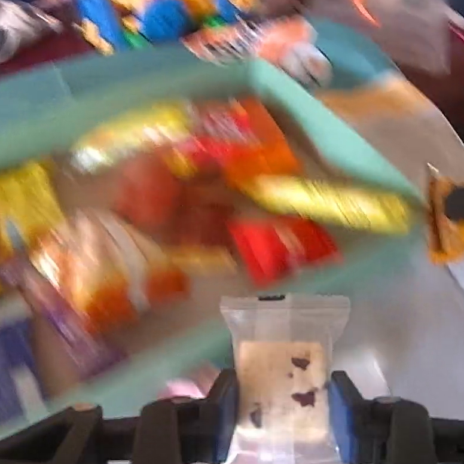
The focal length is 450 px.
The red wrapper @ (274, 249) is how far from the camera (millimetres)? 309
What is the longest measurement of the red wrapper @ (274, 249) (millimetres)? 66
